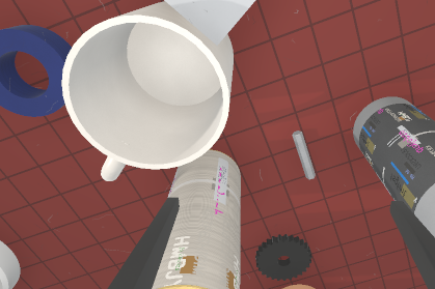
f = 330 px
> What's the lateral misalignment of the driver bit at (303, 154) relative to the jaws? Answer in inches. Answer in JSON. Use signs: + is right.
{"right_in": 0.9}
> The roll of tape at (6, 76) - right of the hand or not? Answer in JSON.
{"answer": false}
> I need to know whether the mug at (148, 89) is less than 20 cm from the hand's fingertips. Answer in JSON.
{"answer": true}
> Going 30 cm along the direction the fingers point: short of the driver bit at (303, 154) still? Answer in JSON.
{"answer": false}
